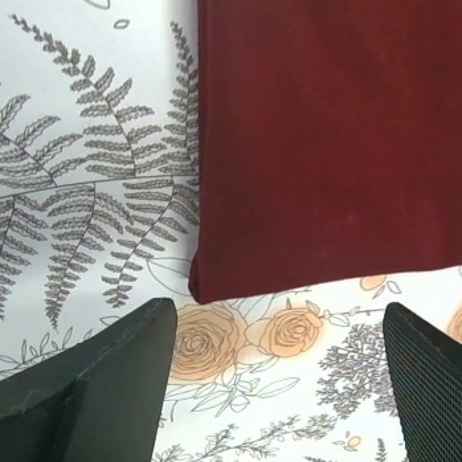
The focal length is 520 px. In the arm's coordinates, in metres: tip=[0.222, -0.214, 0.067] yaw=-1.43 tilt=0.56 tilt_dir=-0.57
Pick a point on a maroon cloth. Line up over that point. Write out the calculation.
Maroon cloth: pixel (429, 97)
Where the gripper would land: (230, 251)
Gap right in the picture ≈ 0.074 m
Gap up in the picture ≈ 0.049 m
Picture right, in the arm's axes = (cos(yaw), sin(yaw)) = (cos(-1.43), sin(-1.43)) = (0.140, -0.990)
Picture up, in the arm's axes = (-sin(yaw), cos(yaw)) = (0.990, 0.140)
Move = gap right · picture right + gap up · picture up = 0.074 · (0.140, -0.990) + 0.049 · (0.990, 0.140) = (0.059, -0.066) m
Goal = tip + move = (0.222, -0.214) + (0.059, -0.066) = (0.281, -0.280) m
Length of the move = √(0.059² + (-0.066)²) = 0.089 m
Lined up to begin with (within 0.02 m)? 0.089 ≥ 0.02, so no
